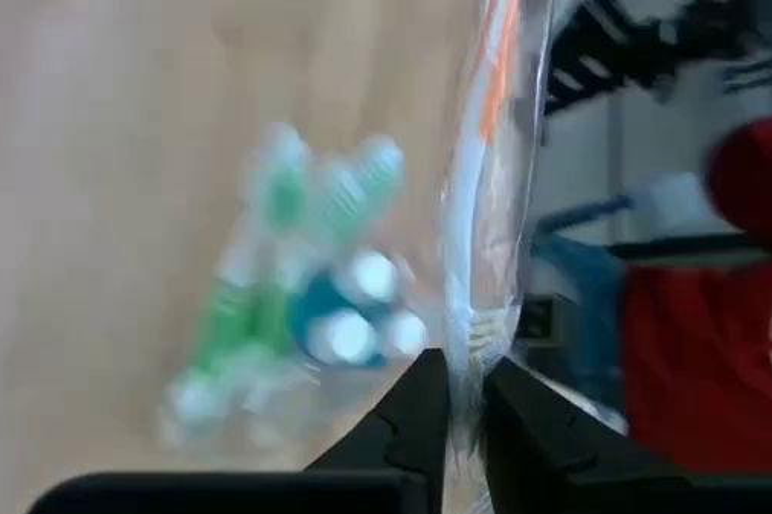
Left/right direction to push the red shirt @ (x=760, y=343) to the white cap @ (x=342, y=333): left.
the depth move for the red shirt @ (x=760, y=343) to reach the white cap @ (x=342, y=333), relative to the camera, is closer
